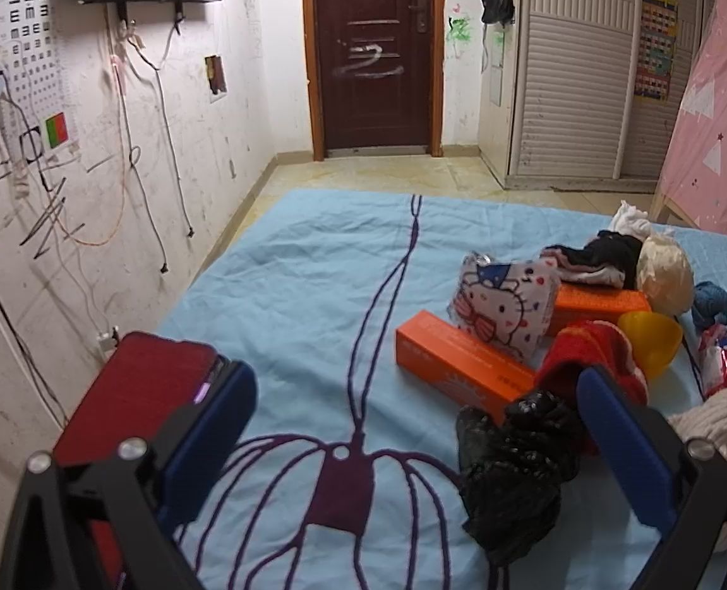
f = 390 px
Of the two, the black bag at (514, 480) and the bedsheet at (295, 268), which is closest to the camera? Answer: The black bag, I think.
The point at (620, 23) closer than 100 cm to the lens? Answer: no
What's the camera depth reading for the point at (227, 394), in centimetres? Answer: 9.5 cm or so.
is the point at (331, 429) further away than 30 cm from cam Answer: no
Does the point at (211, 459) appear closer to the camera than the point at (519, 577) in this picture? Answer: yes
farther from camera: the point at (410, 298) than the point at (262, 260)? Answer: no
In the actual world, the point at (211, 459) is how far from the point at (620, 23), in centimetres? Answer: Just about 242.9 cm.
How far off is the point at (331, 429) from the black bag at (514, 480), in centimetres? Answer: approx 9.5 cm
